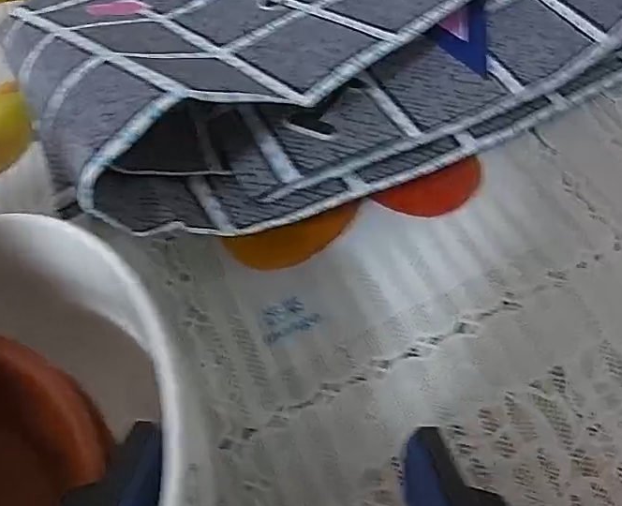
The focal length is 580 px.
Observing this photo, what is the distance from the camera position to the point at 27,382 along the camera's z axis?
109 millimetres

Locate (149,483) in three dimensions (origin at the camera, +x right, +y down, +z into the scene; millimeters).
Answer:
(-26, 38, 87)

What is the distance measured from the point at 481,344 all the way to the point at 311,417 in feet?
0.156

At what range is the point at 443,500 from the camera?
8.6 cm

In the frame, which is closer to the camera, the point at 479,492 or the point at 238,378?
the point at 479,492

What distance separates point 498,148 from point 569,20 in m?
0.056

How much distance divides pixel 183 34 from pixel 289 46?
4.2cm

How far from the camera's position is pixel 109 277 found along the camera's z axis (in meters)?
0.112

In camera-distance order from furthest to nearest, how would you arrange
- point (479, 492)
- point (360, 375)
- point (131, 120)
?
point (360, 375) > point (131, 120) > point (479, 492)

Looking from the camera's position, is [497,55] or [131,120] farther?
[497,55]

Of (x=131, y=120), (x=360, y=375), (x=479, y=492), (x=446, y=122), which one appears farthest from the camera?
(x=446, y=122)

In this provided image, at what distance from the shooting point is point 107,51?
0.156 m

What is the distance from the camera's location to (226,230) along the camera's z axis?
0.150 m

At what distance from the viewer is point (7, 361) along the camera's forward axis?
4.32 inches

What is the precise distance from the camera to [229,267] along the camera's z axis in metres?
0.173

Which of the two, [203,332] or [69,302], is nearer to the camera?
[69,302]

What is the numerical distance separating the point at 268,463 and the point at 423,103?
11.4 cm

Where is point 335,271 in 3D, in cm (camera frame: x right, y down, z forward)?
(0.7, 0.5, 16.5)

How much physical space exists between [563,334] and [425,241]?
0.157 feet

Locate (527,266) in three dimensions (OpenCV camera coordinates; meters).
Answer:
(0.060, 0.003, 0.153)

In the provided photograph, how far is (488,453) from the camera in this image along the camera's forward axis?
127mm

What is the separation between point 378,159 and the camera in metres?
0.165

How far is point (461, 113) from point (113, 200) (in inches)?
4.09
